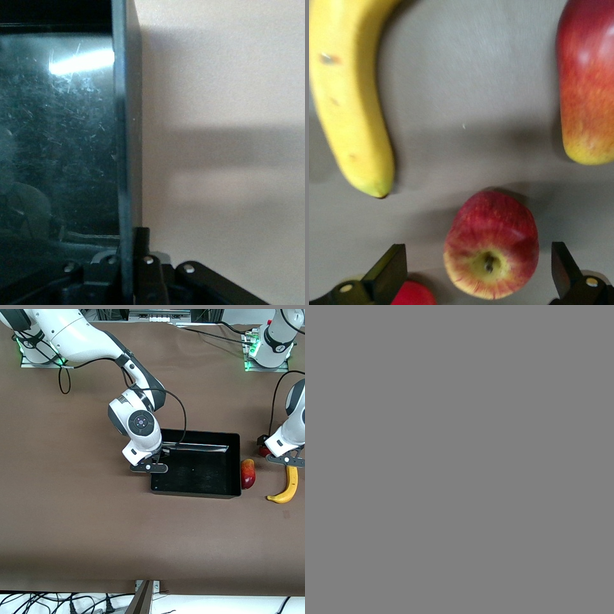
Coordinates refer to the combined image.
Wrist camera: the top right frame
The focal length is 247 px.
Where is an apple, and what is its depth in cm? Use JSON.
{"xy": [490, 252], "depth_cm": 16.4}
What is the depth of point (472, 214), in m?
0.17
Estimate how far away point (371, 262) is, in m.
0.24
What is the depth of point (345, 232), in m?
0.24
